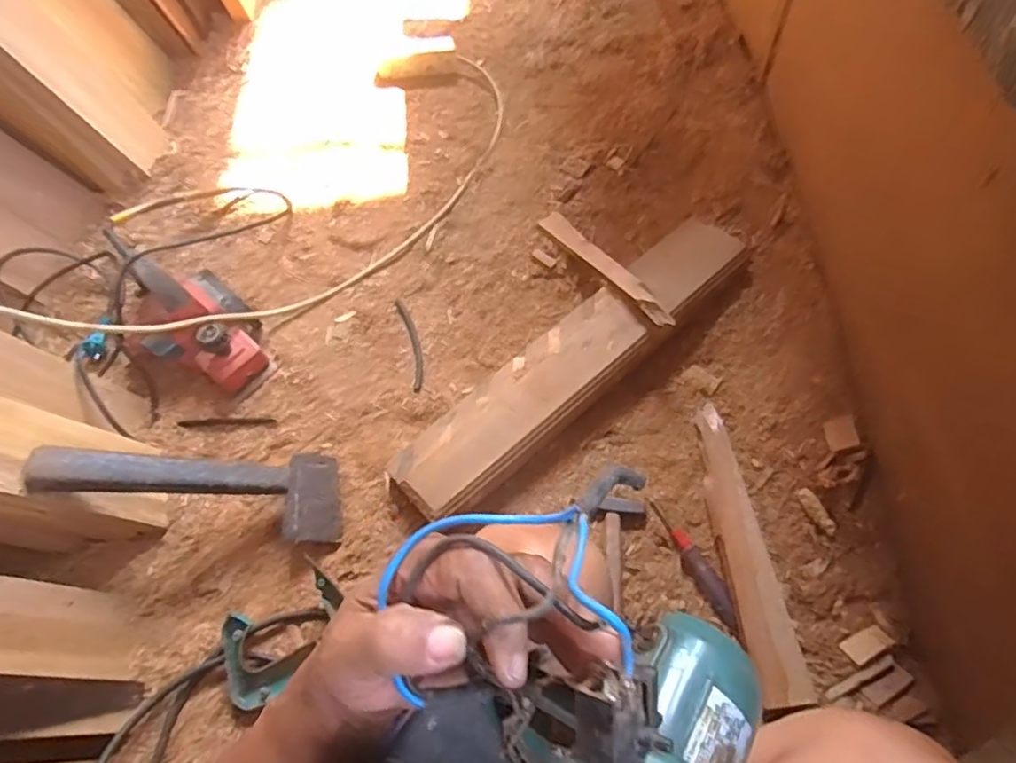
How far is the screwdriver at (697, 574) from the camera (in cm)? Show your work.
Edge pixels: (648, 500), (738, 624)
Actual size parallel to the image plane ≈ 18.4 cm
Size in the image = √((738 − 648)² + (624 − 500)²) = 153 px
Focal length ≈ 630 px
Distance = focal length × actual size / size in the image = 630 × 18.4 / 153 = 75.8 cm
